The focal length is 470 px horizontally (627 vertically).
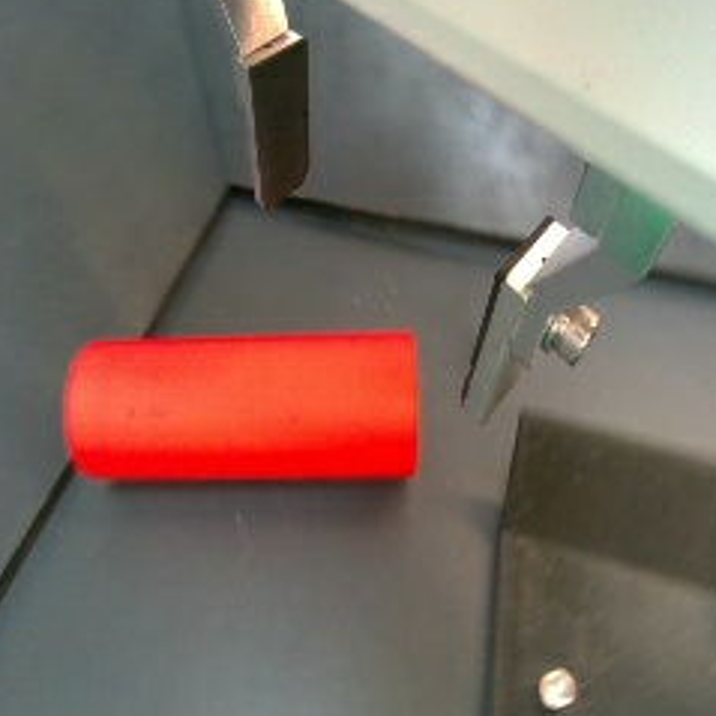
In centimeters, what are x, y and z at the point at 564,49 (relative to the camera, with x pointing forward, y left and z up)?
(6.3, -2.7, 3.1)

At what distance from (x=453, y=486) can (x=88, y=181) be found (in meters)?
0.23

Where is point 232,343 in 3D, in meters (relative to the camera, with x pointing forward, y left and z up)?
(0.210, 0.057, 0.005)

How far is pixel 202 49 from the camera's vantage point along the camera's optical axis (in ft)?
1.09

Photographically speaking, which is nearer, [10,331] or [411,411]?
[411,411]

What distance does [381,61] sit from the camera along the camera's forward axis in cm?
30.8

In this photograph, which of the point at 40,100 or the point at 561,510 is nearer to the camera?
the point at 561,510

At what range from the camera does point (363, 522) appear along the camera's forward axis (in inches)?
8.51

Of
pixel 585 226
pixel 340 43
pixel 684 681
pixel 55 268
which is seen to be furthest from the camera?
pixel 340 43

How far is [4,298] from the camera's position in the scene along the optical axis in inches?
8.54

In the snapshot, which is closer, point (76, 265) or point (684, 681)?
point (684, 681)

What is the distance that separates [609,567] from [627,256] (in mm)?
142

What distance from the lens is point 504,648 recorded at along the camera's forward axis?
0.18 m

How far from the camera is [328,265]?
0.993 ft

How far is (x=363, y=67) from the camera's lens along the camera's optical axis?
31.0cm

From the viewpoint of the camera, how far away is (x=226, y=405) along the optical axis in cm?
19.6

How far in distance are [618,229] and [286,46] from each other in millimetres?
107

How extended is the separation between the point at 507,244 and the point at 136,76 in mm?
250

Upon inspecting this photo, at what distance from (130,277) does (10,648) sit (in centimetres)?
14.9

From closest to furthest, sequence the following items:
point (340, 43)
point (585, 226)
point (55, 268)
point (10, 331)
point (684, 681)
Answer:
point (585, 226), point (684, 681), point (10, 331), point (55, 268), point (340, 43)

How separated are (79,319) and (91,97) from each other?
104mm

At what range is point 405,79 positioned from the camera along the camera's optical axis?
12.04 inches

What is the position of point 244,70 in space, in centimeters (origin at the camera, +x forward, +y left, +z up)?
(14.4, 3.5, 6.7)
